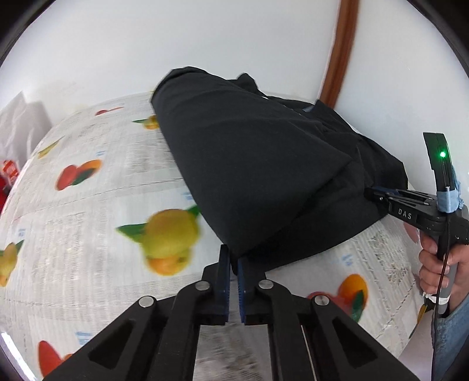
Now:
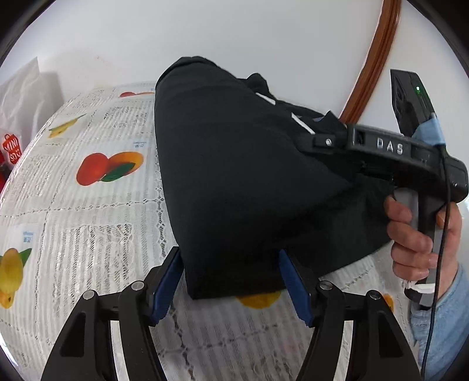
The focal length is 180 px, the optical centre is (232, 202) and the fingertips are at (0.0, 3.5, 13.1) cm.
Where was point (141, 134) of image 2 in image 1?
[104, 144]
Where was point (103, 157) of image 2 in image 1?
[73, 167]
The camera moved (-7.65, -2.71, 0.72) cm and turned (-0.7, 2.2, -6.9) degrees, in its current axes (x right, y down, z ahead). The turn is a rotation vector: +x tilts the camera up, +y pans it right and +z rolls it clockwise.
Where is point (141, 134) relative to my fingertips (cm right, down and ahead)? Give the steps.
In image 1: (104, 144)
Lens distortion: too large to triangulate
Depth by eye: about 20.4 cm
Right of the camera: about -11.9 cm
Down from the camera: about -9.0 cm
From the fingertips = (right, down, depth) - fingertips = (-11.9, -9.0, 20.4) - (0.0, 3.5, 13.1) = (-11.9, -12.5, 7.3) cm
Between the fingers? no
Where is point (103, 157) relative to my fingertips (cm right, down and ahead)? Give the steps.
In image 1: (73, 167)
Lens distortion: too large to triangulate
Depth by eye: about 16.4 cm
Right of the camera: about -14.9 cm
Down from the camera: about -5.2 cm
From the fingertips = (right, down, depth) - fingertips = (-14.9, -5.2, 16.4) - (0.0, 3.5, 13.1) = (-14.9, -8.7, 3.3) cm
Between the fingers? no
